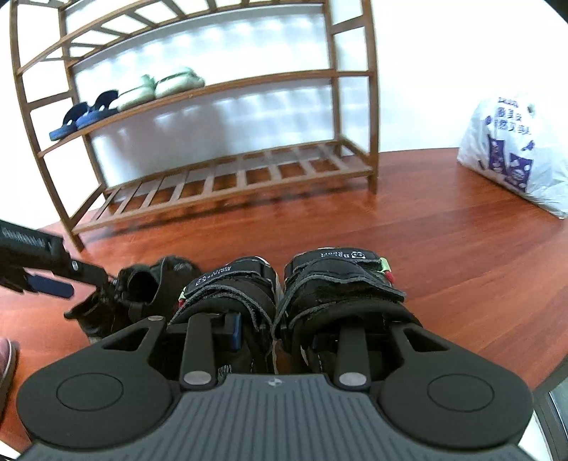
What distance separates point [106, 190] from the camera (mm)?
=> 629 millimetres
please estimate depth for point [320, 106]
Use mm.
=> 627 millimetres
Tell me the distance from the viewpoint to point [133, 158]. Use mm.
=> 620 millimetres
